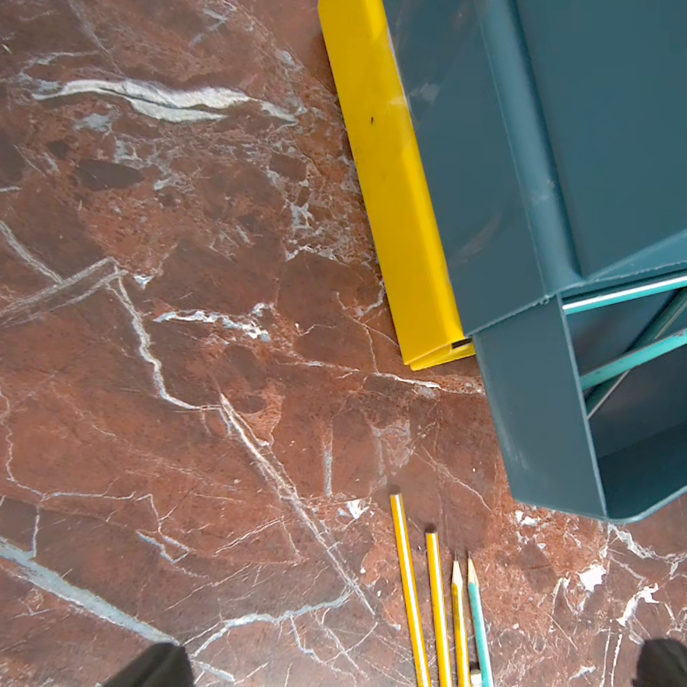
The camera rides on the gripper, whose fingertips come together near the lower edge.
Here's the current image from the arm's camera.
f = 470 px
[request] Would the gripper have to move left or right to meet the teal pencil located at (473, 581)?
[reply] right
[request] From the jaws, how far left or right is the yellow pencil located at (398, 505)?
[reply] 7 mm left
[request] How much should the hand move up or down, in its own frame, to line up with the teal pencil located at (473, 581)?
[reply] 131 mm down
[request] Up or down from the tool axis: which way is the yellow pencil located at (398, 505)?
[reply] down
